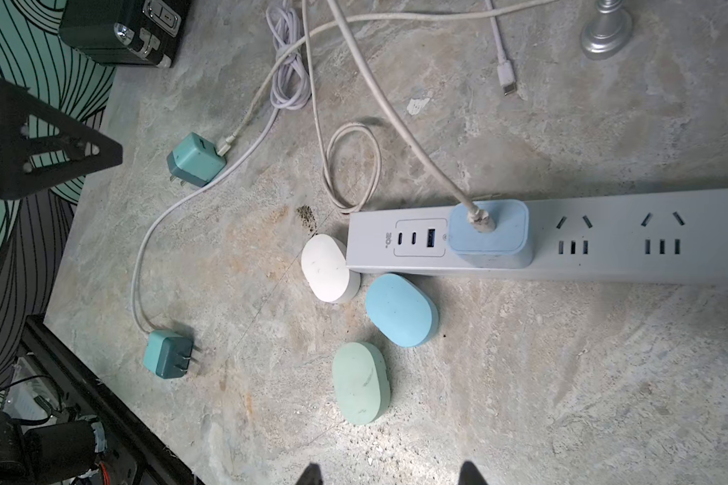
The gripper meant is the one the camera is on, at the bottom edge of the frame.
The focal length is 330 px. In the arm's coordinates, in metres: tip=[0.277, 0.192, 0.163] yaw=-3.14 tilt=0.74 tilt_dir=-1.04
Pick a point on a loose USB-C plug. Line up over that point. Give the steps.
Loose USB-C plug: pixel (508, 81)
Going straight down, the gripper lands at: (478, 402)
Error right in the image ≈ 0.031 m
Error up in the image ≈ 0.224 m
Image right, in the arm's axes = (cos(yaw), sin(yaw)) = (cos(-3.14), sin(-3.14)) = (-1.000, -0.002)
Image up, in the arm's axes = (-sin(yaw), cos(yaw)) = (0.002, -1.000)
Move = error right × image right + error up × image up = 0.031 × (-1.000, -0.002) + 0.224 × (0.002, -1.000) = (-0.031, -0.224) m
New position = tip + move = (0.277, 0.192) + (-0.031, -0.224) = (0.246, -0.032) m
Distance to move = √((-0.031)² + (-0.224)²) = 0.226 m
Already lined up (within 0.02 m)? 0.226 ≥ 0.02, so no
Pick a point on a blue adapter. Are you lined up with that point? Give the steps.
Blue adapter: pixel (488, 240)
Going straight down, the gripper lands at: (478, 402)
Error right in the image ≈ 0.020 m
Error up in the image ≈ 0.089 m
Image right, in the arm's axes = (cos(yaw), sin(yaw)) = (cos(-3.14), sin(-3.14)) = (-1.000, -0.002)
Image up, in the arm's axes = (-sin(yaw), cos(yaw)) = (0.002, -1.000)
Move = error right × image right + error up × image up = 0.020 × (-1.000, -0.002) + 0.089 × (0.002, -1.000) = (-0.020, -0.089) m
New position = tip + move = (0.277, 0.192) + (-0.020, -0.089) = (0.257, 0.103) m
Distance to move = √((-0.020)² + (-0.089)²) = 0.091 m
Lined up (within 0.02 m)? 0.091 ≥ 0.02, so no
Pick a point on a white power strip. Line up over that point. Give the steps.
White power strip: pixel (618, 244)
Going straight down, the gripper lands at: (478, 402)
Error right in the image ≈ 0.085 m
Error up in the image ≈ 0.091 m
Image right, in the arm's axes = (cos(yaw), sin(yaw)) = (cos(-3.14), sin(-3.14)) = (-1.000, -0.002)
Image up, in the arm's axes = (-sin(yaw), cos(yaw)) = (0.002, -1.000)
Move = error right × image right + error up × image up = 0.085 × (-1.000, -0.002) + 0.091 × (0.002, -1.000) = (-0.085, -0.091) m
New position = tip + move = (0.277, 0.192) + (-0.085, -0.091) = (0.192, 0.101) m
Distance to move = √((-0.085)² + (-0.091)²) = 0.125 m
Already lined up (within 0.02 m)? 0.125 ≥ 0.02, so no
